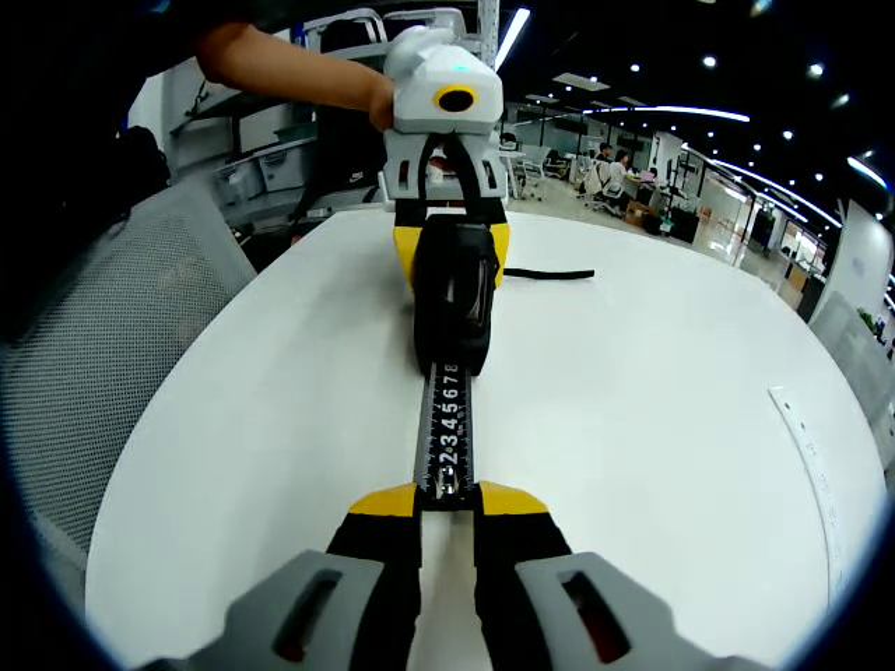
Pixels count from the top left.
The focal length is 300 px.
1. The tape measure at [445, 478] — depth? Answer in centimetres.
12.0
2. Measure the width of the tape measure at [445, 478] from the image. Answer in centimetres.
2.5
